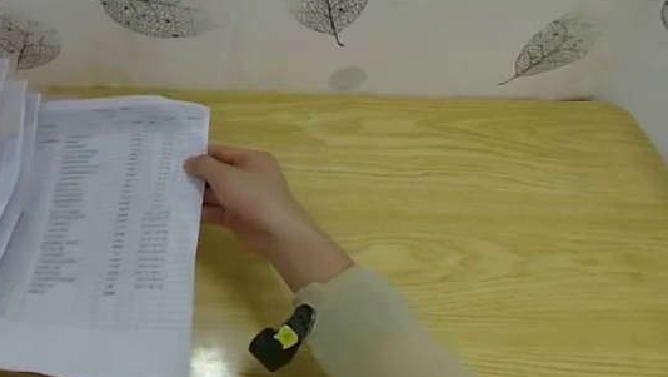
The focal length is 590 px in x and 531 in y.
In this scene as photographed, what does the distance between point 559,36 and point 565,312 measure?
314 mm

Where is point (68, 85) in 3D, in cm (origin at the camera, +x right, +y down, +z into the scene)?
(-30.8, -13.2, 64.0)

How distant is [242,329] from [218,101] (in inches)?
12.41

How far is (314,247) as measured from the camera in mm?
457

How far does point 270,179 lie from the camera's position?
0.496 m

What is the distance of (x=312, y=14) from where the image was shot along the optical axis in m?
0.607

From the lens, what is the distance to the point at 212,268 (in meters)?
0.570

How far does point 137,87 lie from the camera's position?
665 mm

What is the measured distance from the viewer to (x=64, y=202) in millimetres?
511

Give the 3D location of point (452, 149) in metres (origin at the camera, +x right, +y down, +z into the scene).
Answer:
(0.126, -0.051, 0.718)

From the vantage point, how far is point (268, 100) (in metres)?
0.726

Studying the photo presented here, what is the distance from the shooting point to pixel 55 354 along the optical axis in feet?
1.418

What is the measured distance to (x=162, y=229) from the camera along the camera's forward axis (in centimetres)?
49.2

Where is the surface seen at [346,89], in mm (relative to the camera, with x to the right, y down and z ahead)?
(14, -132, 733)

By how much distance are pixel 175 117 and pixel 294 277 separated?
204mm
